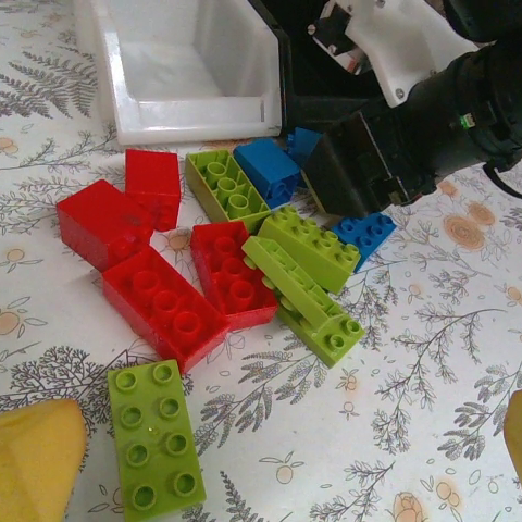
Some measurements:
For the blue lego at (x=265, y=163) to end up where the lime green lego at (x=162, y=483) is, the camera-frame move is 0.036 m left, 0.157 m down and 0.123 m back.
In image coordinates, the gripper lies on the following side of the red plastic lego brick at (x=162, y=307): right.
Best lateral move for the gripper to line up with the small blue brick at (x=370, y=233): right.
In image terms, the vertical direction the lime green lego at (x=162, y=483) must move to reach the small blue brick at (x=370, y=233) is up.
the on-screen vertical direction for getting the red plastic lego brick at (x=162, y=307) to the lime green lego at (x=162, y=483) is down
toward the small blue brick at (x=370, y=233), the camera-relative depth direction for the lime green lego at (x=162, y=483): farther
